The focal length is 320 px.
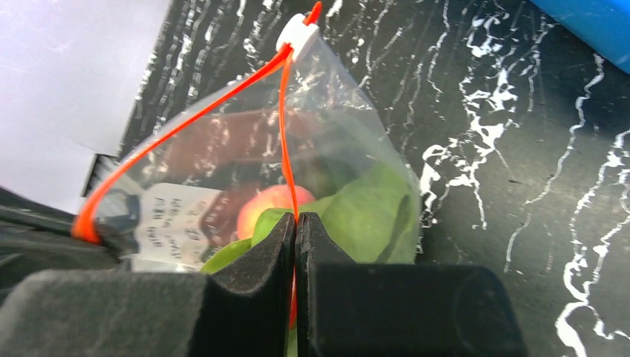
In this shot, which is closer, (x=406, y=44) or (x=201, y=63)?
(x=406, y=44)

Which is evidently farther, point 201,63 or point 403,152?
point 201,63

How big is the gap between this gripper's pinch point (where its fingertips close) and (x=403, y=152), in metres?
0.212

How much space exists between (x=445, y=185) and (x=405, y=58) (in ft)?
0.476

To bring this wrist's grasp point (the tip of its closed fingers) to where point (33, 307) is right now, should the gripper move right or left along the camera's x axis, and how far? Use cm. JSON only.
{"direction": "left", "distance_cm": 1.9}

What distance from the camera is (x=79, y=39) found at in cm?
55.4

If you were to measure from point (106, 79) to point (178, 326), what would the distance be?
2.375ft

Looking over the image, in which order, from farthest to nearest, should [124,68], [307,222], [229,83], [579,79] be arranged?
[124,68] > [229,83] > [579,79] > [307,222]

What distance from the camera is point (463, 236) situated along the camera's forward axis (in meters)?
0.293

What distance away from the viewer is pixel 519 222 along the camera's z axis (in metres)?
0.271

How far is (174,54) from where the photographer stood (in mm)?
578

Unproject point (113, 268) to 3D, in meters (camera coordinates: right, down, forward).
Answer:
(-0.092, 0.039, 0.146)

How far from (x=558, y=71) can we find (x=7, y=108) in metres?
0.753

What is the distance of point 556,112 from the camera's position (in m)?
0.269

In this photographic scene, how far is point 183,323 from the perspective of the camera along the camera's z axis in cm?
3.3

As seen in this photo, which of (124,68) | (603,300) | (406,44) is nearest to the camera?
(603,300)

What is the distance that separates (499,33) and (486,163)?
12.4cm

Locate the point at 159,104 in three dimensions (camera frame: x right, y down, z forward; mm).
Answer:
(-282, -140, 580)

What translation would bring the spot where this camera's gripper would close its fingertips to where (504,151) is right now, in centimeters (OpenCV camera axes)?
(17.7, -4.4, 13.6)

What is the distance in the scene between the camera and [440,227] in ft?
0.997

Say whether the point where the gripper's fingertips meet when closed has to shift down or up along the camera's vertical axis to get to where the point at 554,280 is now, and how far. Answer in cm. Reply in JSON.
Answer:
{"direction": "down", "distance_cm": 6.1}

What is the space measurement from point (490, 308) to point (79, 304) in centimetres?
4.0

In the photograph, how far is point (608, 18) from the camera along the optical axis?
0.709 ft

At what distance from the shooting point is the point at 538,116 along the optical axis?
10.84 inches

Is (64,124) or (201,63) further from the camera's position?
(64,124)

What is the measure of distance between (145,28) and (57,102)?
0.209 m

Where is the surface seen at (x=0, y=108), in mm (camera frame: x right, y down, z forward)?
(-508, -119, 515)
